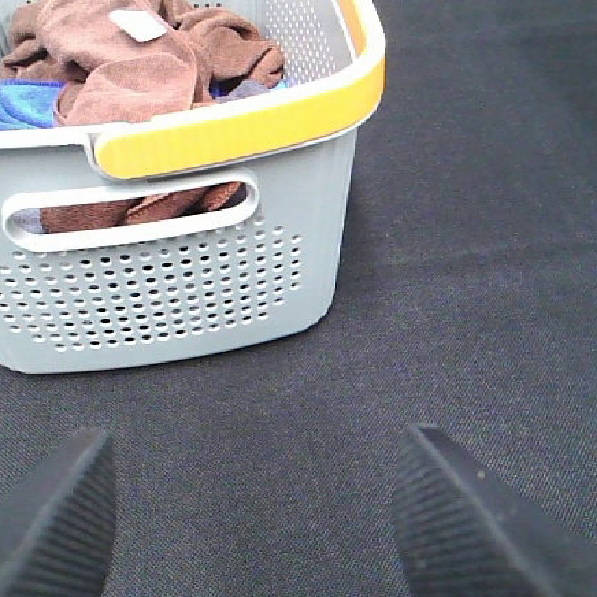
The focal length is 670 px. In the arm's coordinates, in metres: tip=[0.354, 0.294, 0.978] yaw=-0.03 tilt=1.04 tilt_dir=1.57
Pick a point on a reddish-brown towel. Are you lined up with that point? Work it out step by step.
Reddish-brown towel: at (138, 69)
Spot straight below the gripper: below the picture
Gap right in the picture ≈ -0.082 m
Gap up in the picture ≈ 0.371 m
Picture right, in the arm's axes = (cos(yaw), sin(yaw)) = (cos(-0.03), sin(-0.03)) = (1.000, -0.030)
Picture up, in the arm's axes = (-sin(yaw), cos(yaw)) = (0.030, 1.000)
Move = gap right × picture right + gap up × picture up = -0.082 × (1.000, -0.030) + 0.371 × (0.030, 1.000) = (-0.071, 0.373) m
Goal = tip + move = (0.354, 0.294) + (-0.071, 0.373) = (0.283, 0.667) m
Length of the move = √((-0.071)² + 0.373²) = 0.380 m
Lined up (within 0.02 m)? 0.380 ≥ 0.02, so no
